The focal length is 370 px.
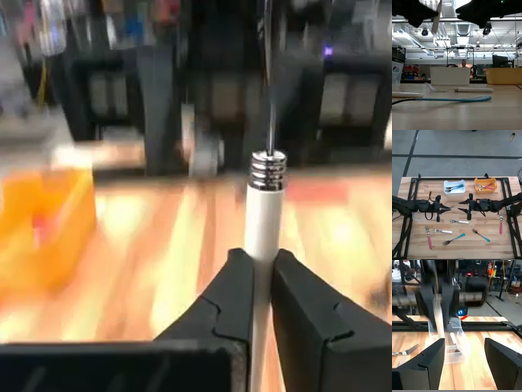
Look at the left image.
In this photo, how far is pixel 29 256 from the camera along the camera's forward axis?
41.3cm

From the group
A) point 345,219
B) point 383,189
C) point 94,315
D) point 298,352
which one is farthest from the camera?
point 383,189

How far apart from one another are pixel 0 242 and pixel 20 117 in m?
4.16

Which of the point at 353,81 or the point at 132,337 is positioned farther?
the point at 132,337

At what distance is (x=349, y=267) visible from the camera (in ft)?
1.37

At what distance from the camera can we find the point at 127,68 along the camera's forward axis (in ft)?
0.68

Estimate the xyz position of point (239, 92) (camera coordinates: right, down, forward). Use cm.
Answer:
(2.6, -6.1, 21.6)

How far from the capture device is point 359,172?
608 millimetres

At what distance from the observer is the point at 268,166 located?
9.2cm

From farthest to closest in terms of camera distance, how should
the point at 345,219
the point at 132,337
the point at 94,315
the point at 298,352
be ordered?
the point at 345,219 → the point at 94,315 → the point at 132,337 → the point at 298,352

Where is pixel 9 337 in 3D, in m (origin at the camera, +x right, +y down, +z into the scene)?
(-0.197, 0.151, 0.402)

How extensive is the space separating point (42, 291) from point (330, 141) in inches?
14.96

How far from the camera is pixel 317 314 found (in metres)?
0.07

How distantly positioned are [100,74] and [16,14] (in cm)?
486.2

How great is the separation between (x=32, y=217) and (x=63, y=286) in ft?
0.59

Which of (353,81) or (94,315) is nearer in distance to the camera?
(353,81)

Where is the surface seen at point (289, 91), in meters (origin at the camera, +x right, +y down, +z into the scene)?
(0.050, -0.056, 0.191)

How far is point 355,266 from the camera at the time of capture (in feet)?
1.37

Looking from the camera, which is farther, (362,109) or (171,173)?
(171,173)

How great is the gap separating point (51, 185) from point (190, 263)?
269 millimetres

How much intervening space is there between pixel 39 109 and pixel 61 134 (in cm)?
81.2

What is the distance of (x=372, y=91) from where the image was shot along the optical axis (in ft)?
0.64

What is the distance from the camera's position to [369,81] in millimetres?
194
